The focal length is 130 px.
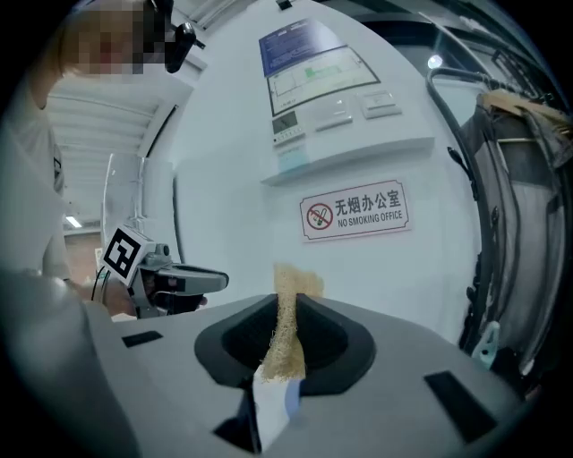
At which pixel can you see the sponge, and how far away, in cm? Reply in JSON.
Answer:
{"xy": [288, 336], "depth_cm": 9.5}

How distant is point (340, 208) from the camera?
0.298 metres

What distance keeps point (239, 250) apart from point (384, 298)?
44.0cm

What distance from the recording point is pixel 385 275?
256 mm

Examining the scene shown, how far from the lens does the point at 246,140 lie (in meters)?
0.397

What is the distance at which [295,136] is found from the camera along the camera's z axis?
277mm

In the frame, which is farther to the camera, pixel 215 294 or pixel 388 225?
pixel 215 294

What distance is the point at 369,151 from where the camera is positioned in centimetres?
23.8

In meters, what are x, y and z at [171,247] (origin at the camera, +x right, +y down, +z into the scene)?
(-0.597, 0.096, 0.566)

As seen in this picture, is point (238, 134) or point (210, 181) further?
point (210, 181)

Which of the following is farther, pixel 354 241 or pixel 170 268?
pixel 354 241

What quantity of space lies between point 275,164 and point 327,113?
0.567 ft

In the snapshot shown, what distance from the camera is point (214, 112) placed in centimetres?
46.7

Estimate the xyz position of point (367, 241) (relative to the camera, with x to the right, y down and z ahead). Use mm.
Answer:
(177, 30, 274)

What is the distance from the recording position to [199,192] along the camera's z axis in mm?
522

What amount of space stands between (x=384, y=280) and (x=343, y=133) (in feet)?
1.096

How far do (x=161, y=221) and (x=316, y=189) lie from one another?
29.14 inches

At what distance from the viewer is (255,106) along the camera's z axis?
1.223ft
